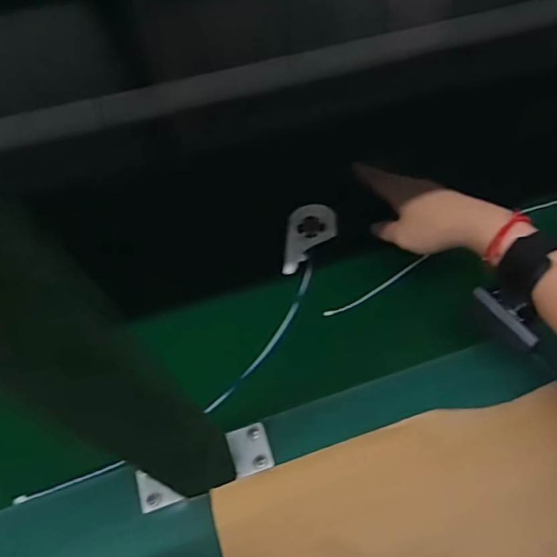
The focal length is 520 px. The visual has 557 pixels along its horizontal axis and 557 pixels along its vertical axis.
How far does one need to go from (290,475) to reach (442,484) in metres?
0.119

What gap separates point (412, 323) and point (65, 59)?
1.008m

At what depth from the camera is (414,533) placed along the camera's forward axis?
35.2cm

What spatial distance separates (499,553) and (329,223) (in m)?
0.349

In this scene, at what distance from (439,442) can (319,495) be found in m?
0.105

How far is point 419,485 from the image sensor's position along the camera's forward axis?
0.372m

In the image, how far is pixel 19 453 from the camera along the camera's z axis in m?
0.593

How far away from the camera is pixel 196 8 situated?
1532 mm

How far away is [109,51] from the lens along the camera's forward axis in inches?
48.98

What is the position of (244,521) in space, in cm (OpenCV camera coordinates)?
(-2.4, 17.9, 37.4)

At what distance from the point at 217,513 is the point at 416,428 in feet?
0.538

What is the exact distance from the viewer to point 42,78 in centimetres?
123.0

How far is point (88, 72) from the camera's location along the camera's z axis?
4.115 feet

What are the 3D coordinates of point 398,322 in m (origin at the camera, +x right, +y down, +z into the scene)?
(0.116, 0.044, 0.487)

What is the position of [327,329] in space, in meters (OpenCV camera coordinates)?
(0.052, 0.053, 0.512)

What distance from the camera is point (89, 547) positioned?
0.559m

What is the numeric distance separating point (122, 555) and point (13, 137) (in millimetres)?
434

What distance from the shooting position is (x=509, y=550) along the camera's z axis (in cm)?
34.0
